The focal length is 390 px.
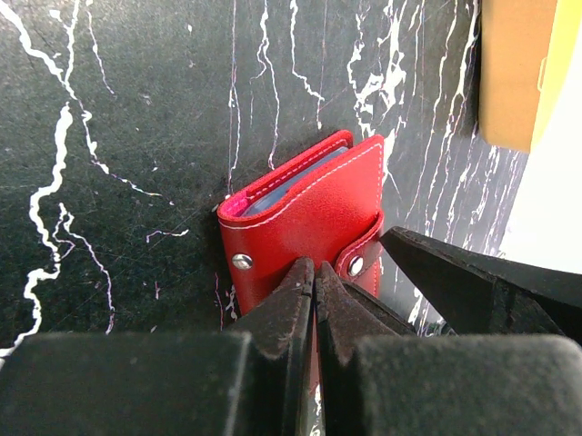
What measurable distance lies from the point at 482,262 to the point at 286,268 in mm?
74

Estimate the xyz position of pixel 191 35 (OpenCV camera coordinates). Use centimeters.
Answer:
(-2.4, -4.4, 9.7)

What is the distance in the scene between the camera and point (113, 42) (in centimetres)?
8.4

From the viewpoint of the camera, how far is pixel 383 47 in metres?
0.163

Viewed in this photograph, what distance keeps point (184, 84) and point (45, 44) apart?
0.031m

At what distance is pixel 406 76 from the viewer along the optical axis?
7.42 inches

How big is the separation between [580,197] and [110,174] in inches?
26.80

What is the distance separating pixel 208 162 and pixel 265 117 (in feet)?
0.081

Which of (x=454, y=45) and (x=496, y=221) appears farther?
(x=496, y=221)

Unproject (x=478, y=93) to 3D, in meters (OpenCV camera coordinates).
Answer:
(0.140, -0.093, 0.282)

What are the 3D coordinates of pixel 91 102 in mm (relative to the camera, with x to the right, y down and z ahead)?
(-41, -24, 85)

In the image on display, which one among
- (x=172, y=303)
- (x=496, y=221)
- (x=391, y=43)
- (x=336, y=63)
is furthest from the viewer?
(x=496, y=221)

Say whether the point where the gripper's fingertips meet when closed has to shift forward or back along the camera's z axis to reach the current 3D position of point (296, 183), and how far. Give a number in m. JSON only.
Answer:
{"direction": "back", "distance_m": 0.020}

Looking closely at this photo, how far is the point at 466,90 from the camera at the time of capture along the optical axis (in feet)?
0.852

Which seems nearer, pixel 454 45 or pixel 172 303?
pixel 172 303

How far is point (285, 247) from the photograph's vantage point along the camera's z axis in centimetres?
13.0

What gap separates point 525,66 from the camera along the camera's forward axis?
23.2 cm

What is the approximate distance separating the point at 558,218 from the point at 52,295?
0.698 meters

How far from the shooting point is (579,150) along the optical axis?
55.5 centimetres

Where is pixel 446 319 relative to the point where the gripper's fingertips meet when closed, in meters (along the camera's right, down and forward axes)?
(0.060, 0.025, 0.019)

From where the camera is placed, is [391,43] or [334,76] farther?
[391,43]

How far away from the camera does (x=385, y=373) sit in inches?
1.23

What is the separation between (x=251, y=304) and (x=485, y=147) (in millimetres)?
307

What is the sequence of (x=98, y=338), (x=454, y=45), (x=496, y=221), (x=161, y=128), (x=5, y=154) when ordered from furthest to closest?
(x=496, y=221), (x=454, y=45), (x=161, y=128), (x=5, y=154), (x=98, y=338)

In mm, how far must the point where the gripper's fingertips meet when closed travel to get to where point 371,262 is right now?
41

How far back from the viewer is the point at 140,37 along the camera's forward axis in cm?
8.8

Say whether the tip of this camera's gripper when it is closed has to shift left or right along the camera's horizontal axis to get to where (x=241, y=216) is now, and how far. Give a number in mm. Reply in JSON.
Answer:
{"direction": "left", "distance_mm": 23}
